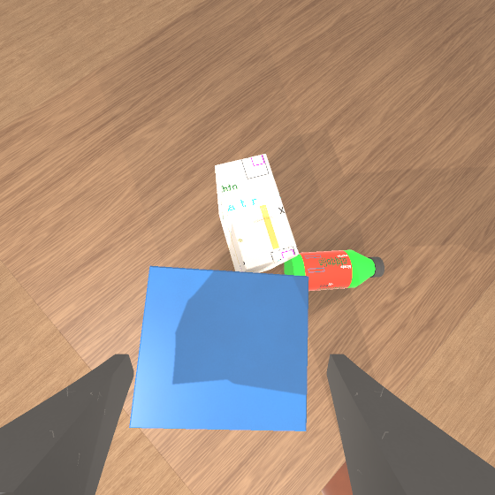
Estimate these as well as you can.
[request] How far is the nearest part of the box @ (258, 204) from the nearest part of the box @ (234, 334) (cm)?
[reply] 0.8 cm
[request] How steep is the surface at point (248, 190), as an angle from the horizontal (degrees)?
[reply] 0°
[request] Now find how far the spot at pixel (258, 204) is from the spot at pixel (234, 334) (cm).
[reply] 12.9 cm
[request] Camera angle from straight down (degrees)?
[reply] 11°
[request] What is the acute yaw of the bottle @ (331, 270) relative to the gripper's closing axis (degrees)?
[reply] 4°
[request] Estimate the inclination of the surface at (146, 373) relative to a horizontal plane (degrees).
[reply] 0°
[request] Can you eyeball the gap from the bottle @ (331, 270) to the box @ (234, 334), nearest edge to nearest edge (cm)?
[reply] 4.0 cm
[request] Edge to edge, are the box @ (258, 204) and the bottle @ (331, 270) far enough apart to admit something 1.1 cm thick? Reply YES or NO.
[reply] YES
